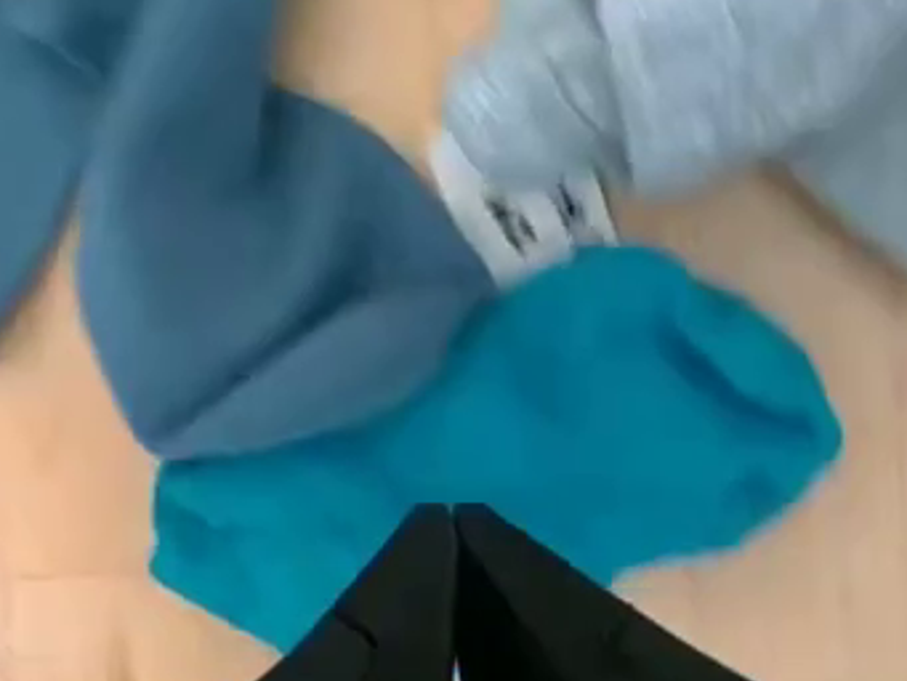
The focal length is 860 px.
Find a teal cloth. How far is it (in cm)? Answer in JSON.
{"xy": [570, 440], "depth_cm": 20.5}
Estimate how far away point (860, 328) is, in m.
0.194
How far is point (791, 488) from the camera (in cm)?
19.7
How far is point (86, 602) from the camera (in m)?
0.258
